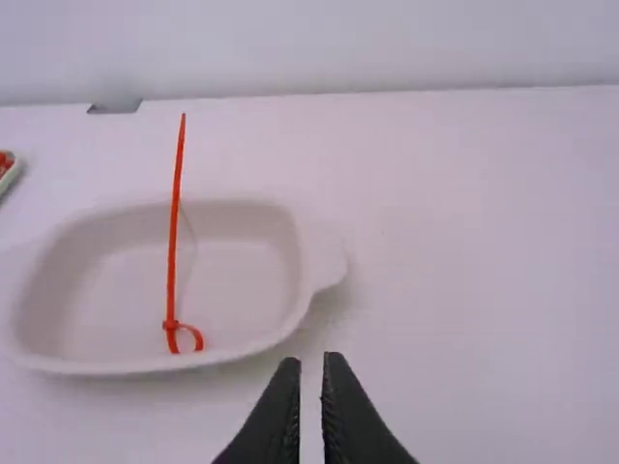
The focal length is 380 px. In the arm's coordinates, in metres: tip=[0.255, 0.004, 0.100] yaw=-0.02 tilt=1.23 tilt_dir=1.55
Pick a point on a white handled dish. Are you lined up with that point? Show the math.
White handled dish: pixel (320, 271)
Spot straight below the gripper: below the image
Offset right in the image ≈ 0.005 m
Offset up in the image ≈ 0.118 m
Image right, in the arm's axes = (cos(yaw), sin(yaw)) = (cos(-0.02), sin(-0.02)) = (1.000, -0.020)
Image up, in the arm's axes = (-sin(yaw), cos(yaw)) = (0.020, 1.000)
Move = offset right × image right + offset up × image up = 0.005 × (1.000, -0.020) + 0.118 × (0.020, 1.000) = (0.007, 0.118) m
Target = tip + move = (0.255, 0.004) + (0.007, 0.118) = (0.262, 0.122) m
Length of the move = √(0.007² + 0.118²) = 0.118 m
Lined up (within 0.02 m)? 0.118 ≥ 0.02, so no
